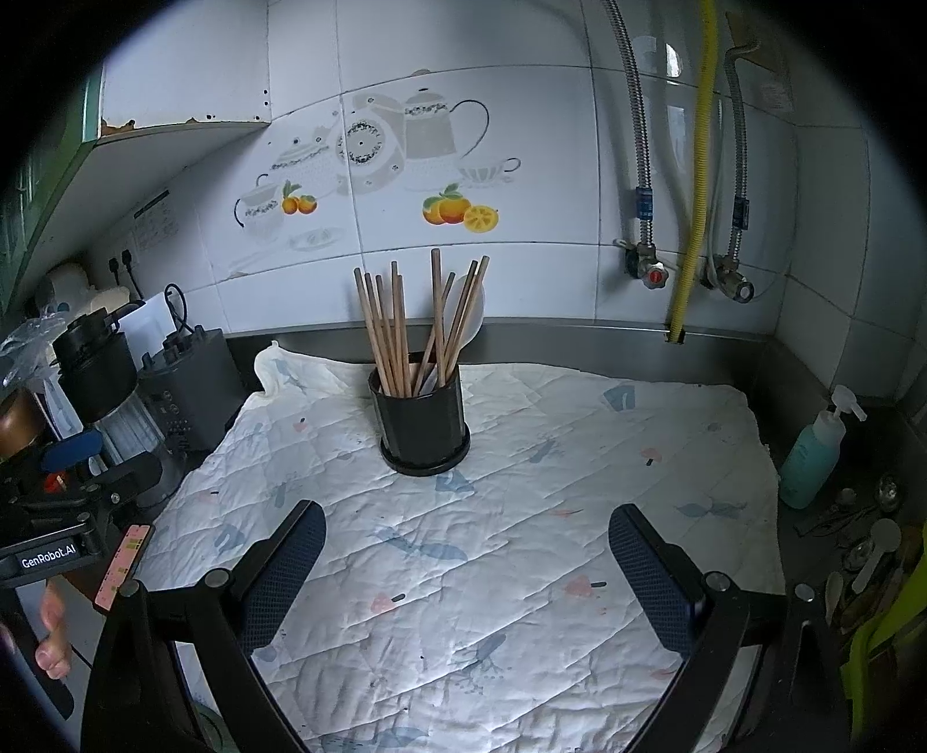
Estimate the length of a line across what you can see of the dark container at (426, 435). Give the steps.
Real span ≈ 9.7 cm
Edge pixels: (378, 426), (463, 412)
Apparent span = √((463 - 378)² + (426 - 412)²) = 86 px
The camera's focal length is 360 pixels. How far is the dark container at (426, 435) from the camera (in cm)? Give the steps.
Distance from the camera = focal length · real span / apparent span = 360 · 9.7 / 86 = 40.6 cm
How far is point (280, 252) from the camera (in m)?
0.48
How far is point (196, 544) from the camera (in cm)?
32.0
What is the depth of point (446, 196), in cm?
40.9
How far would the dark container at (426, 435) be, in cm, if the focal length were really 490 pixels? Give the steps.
Distance from the camera = focal length · real span / apparent span = 490 · 9.7 / 86 = 55.3 cm
